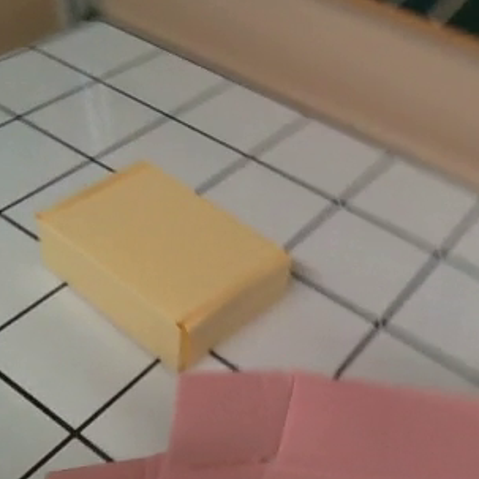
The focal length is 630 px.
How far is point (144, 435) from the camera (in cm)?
38.0
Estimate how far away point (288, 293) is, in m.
0.47
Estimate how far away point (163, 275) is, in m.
0.41
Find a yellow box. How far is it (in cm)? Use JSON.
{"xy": [160, 261], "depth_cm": 41.8}
